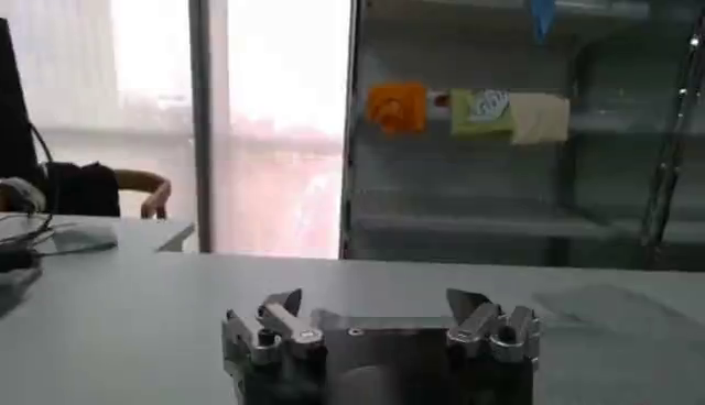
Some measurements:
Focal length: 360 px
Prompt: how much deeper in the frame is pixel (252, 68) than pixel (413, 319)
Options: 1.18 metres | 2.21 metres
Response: 1.18 metres

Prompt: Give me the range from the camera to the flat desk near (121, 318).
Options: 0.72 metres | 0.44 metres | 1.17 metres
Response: 0.44 metres

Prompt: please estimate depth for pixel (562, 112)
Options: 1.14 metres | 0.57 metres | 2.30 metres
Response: 1.14 metres

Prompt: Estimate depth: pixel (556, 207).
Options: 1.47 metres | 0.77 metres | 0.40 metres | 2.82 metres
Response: 1.47 metres

